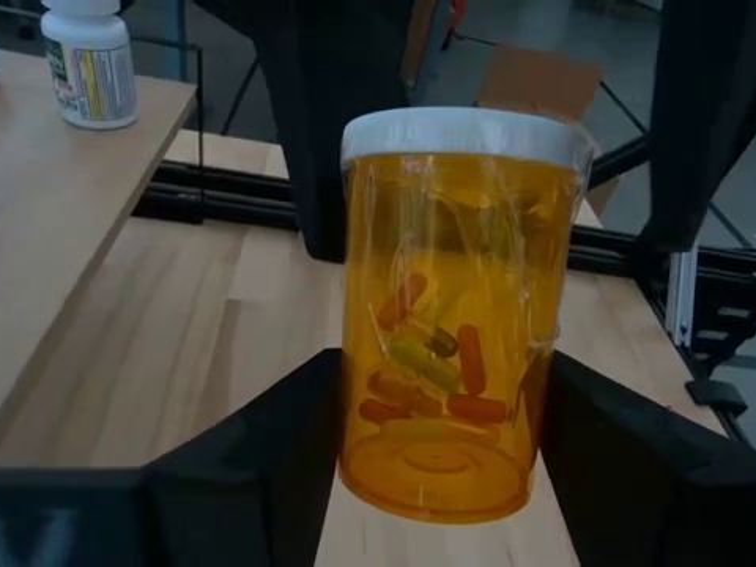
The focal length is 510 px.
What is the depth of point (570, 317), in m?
0.561
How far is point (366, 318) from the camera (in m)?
0.090
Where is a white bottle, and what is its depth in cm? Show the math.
Pixel: (85, 32)
Edges: (51, 68), (131, 57)
Size in the image = sqrt((131 - 51)**2 + (68 - 57)**2) = 81 px
Actual size ~ 5.2 cm
Depth = focal length * actual size / size in the image = 510 * 5.2 / 81 = 32.7 cm
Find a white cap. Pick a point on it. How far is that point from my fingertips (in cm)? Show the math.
Where the fingertips would meet: at (442, 377), depth ~ 11.0 cm
White cap: at (426, 128), depth ~ 8.2 cm
Forward = object depth - fingertip depth = 8.2 - 11.0 = -2.8 cm
Right of the fingertips ~ -0.5 cm
Down from the fingertips ~ -4.5 cm
Distance = sqrt(forward**2 + right**2 + down**2) = sqrt((-2.8)**2 + (-0.5)**2 + (-4.5)**2) = 5.3 cm
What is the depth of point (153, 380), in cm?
38.9
